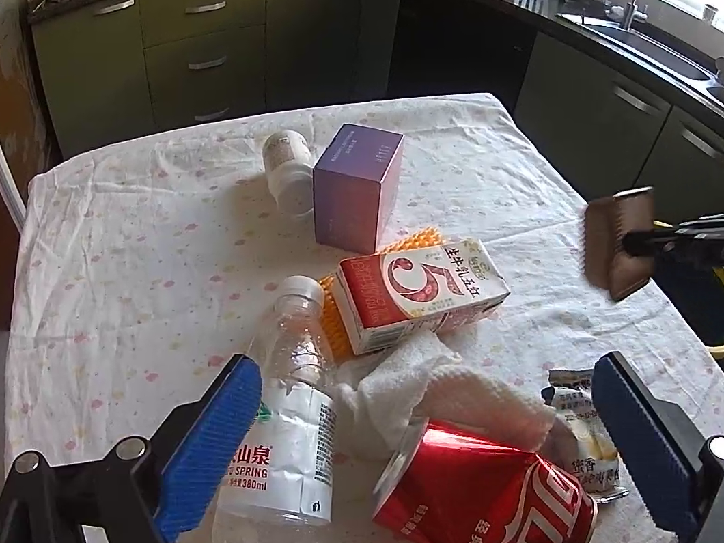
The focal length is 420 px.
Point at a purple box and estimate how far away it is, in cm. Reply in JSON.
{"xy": [358, 167], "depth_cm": 30.8}
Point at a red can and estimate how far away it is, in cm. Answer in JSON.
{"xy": [483, 503], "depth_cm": 17.6}
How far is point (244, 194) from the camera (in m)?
0.380
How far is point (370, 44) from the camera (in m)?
1.528
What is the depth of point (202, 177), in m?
0.384
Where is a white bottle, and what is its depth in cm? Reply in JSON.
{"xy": [286, 155], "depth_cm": 35.9}
